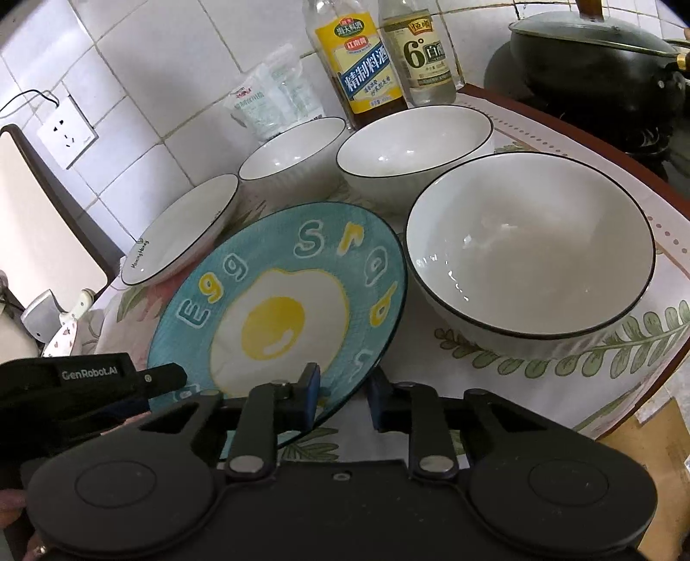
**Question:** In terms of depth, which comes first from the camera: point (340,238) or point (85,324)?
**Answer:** Point (340,238).

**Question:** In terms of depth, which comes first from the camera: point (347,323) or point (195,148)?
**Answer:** Point (347,323).

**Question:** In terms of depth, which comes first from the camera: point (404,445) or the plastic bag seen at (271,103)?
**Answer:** Point (404,445).

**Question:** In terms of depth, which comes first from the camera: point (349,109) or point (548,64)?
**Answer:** Point (548,64).

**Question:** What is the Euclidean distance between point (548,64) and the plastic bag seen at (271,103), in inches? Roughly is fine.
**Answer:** 14in.

